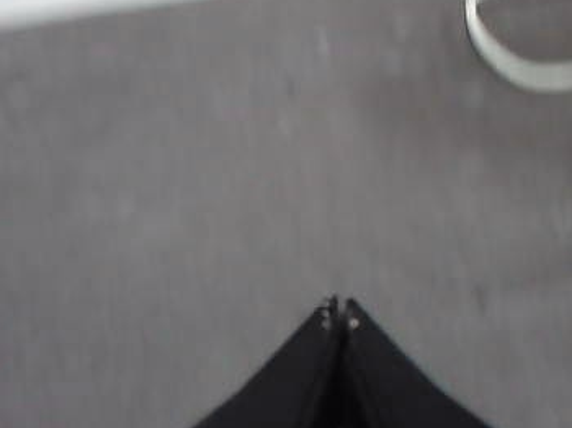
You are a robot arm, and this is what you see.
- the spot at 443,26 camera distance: 56.4cm
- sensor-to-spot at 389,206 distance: 37.7cm
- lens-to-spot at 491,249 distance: 33.4cm
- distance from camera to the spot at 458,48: 52.6cm
